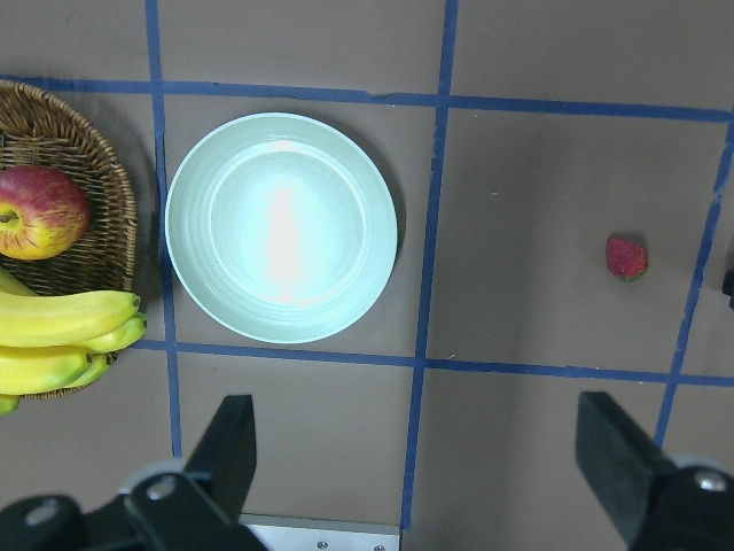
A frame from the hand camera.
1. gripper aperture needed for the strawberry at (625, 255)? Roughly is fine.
about 3 cm
